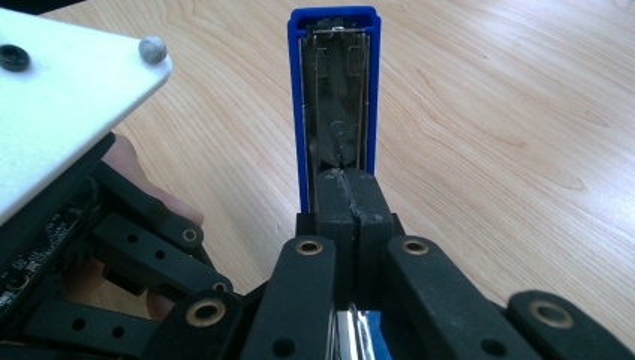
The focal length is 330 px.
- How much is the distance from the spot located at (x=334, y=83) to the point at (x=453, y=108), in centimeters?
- 17.0 centimetres.
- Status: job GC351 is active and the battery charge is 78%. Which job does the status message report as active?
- The status message reports that job GC351 is active.
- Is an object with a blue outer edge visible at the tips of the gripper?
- Yes, an object with a blue outer edge is visible at the tips of the gripper.
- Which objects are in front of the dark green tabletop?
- The tabletop is not dark green; it has a light wood-grain surface, with the gripper and a blue-edged object in front of it.
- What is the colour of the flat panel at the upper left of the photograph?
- The flat panel at the upper left is white.
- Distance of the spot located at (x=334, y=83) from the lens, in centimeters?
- 9.7 centimetres.
